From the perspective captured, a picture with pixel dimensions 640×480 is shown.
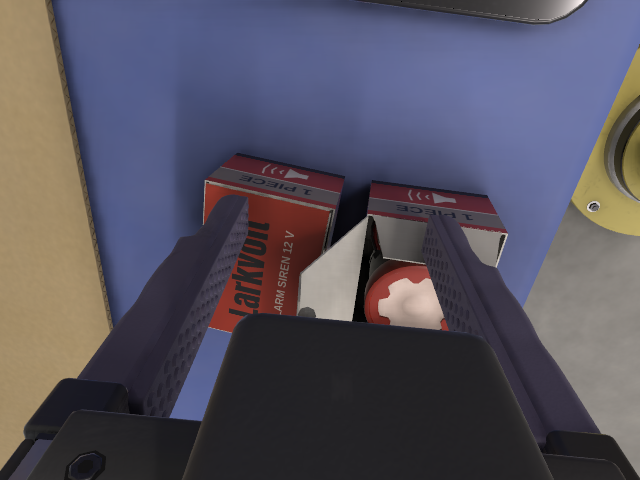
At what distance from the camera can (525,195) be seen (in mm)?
220

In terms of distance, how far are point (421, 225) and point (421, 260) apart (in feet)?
0.070

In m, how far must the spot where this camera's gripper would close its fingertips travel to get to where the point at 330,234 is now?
0.036

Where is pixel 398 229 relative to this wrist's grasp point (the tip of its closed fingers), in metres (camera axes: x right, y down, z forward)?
(0.027, 0.002, 0.013)

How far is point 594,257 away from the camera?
1.013m

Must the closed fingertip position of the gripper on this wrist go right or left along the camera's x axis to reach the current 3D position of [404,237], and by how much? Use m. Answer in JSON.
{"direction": "right", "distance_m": 0.029}

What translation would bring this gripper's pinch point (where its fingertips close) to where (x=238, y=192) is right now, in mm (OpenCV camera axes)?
(-44, -15, 24)

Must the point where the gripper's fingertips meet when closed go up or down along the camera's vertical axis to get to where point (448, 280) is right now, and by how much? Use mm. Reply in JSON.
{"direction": "down", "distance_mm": 19}

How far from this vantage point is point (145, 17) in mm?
208

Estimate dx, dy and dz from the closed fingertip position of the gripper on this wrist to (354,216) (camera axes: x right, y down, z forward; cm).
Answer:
(1.3, -0.7, 7.2)

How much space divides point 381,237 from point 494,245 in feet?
0.157

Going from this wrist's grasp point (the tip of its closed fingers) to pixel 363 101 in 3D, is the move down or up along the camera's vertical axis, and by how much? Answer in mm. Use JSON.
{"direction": "up", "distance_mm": 63}

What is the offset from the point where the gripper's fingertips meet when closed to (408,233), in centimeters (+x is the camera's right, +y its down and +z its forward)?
(3.1, 0.4, 1.2)

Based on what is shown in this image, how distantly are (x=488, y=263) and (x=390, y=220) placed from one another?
0.044 metres

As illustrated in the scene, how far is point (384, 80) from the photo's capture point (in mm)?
204

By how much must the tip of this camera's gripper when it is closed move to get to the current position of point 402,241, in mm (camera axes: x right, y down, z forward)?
(28, 7, 8)

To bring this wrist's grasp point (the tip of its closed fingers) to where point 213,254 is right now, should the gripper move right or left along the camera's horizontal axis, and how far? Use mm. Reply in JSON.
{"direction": "left", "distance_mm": 38}

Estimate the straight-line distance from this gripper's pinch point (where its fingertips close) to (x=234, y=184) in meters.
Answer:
0.056

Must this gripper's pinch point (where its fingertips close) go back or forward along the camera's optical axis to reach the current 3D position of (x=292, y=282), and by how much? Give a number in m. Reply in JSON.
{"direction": "forward", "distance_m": 0.042}

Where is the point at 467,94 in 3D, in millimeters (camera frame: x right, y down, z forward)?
(71, -70, 202)
